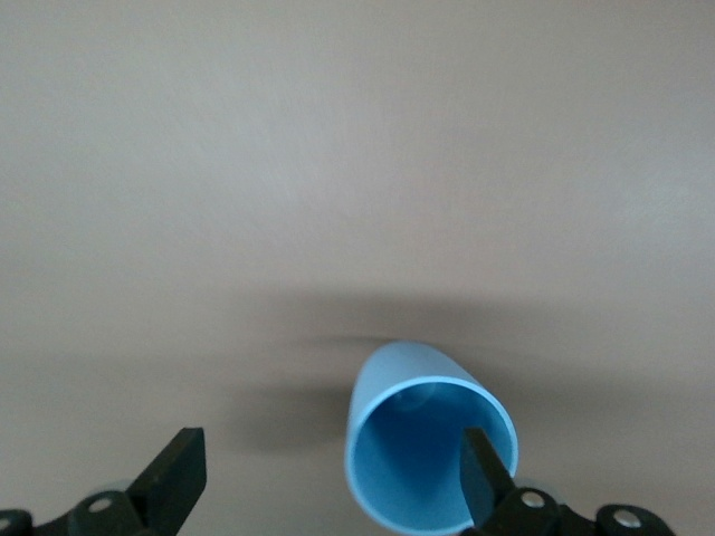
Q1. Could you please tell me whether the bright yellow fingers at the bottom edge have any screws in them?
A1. The fingers are black rather than yellow, and they do have round metal screws in them.

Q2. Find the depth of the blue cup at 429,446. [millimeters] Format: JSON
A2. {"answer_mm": 259}

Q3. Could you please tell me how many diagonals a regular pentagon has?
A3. A regular pentagon has five diagonals.

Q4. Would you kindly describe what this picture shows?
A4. A light blue cup with its open end towards the camera is on a plain greyish surface, with two black gripper fingers at the bottom edge of the view.

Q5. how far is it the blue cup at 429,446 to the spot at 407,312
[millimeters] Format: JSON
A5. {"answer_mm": 85}

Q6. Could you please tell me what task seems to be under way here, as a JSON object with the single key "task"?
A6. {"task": "grasping a blue cup"}

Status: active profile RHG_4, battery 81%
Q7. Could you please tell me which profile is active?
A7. The active profile is RHG_4.

